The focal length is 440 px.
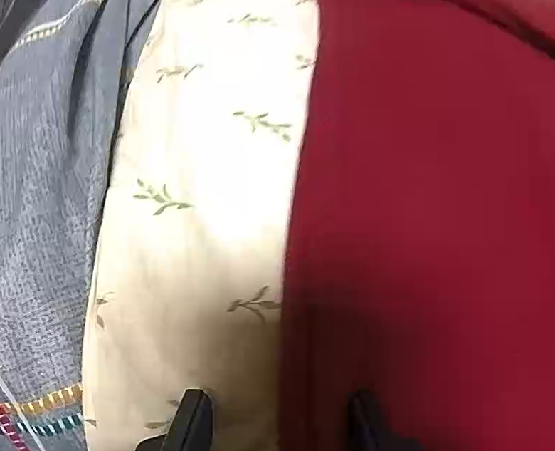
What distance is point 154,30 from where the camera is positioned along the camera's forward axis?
220 millimetres

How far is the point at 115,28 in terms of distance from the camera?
0.209 meters

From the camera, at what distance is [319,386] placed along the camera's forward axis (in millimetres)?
121

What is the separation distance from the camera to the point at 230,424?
0.397ft

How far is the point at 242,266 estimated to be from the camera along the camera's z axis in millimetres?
143

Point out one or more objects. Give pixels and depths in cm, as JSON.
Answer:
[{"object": "dark red garment", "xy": [501, 220], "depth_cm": 15.9}, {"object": "cream leaf-print pillow", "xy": [195, 193], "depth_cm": 15.5}]

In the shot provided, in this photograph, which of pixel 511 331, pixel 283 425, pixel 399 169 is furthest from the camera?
pixel 399 169

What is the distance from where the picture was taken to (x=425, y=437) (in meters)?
0.119

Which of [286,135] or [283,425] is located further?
[286,135]

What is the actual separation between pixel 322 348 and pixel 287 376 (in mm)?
14

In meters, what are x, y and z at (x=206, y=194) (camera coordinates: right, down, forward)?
(-0.025, -0.011, 0.155)

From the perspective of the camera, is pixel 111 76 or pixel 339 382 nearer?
pixel 339 382

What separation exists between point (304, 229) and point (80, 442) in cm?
10.7

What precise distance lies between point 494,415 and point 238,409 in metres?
0.086

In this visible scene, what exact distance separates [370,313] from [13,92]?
183 millimetres

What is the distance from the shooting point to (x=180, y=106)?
7.08 inches

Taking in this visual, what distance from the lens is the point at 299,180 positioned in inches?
5.97

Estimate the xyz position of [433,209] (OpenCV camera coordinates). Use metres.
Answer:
(0.057, -0.007, 0.155)
